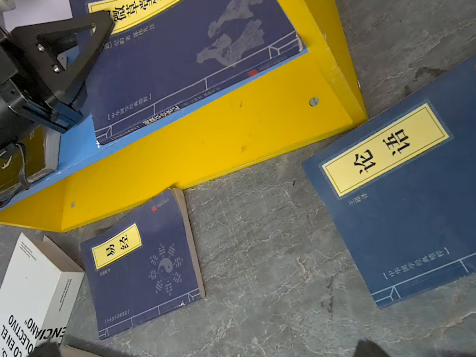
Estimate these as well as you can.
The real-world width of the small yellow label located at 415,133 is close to 3.1 cm.
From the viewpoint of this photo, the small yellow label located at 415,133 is 26.4 cm away.
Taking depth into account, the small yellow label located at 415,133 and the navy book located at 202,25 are 18.8 cm apart.
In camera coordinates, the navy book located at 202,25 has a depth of 24.9 cm.
